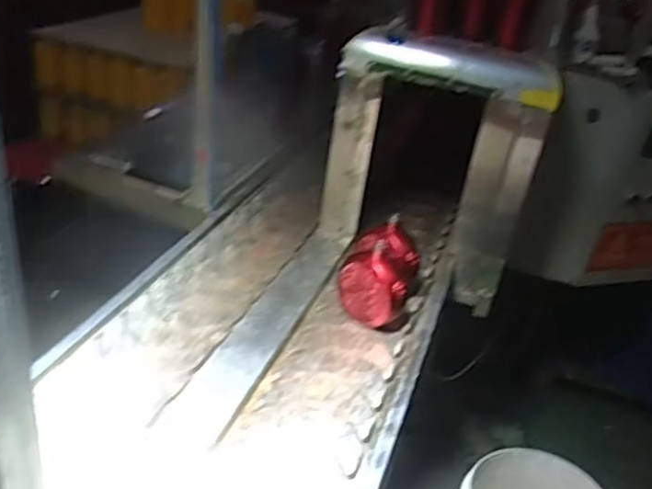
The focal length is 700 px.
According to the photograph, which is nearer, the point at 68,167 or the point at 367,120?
the point at 367,120

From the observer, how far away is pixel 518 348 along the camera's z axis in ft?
7.58

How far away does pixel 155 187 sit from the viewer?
5.414 ft

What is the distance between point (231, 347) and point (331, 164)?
53.3 cm

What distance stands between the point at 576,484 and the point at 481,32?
91.7cm

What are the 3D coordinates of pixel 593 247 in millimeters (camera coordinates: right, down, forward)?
(654, 8, 1701)

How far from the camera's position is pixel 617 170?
1615 mm

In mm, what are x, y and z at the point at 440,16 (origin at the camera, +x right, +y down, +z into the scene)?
(228, -452, 1429)

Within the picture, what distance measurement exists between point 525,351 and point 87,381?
64.55 inches

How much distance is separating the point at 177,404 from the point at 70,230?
157.7cm

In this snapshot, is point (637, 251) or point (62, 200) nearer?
point (637, 251)

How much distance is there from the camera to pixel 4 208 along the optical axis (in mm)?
501

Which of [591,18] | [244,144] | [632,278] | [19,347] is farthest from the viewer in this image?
[244,144]

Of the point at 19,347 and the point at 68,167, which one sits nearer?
the point at 19,347

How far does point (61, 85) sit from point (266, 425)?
2.03 meters

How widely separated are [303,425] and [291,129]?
1295 millimetres

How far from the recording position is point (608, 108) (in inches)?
60.84

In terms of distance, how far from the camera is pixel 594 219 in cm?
166.6

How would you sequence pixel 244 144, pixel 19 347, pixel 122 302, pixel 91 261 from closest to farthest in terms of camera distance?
pixel 19 347, pixel 122 302, pixel 244 144, pixel 91 261

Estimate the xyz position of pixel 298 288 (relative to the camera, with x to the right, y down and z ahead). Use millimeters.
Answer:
(-51, 82, 1310)

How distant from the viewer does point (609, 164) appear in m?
1.61

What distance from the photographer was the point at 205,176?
163.1cm

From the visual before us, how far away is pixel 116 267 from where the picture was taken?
8.013ft
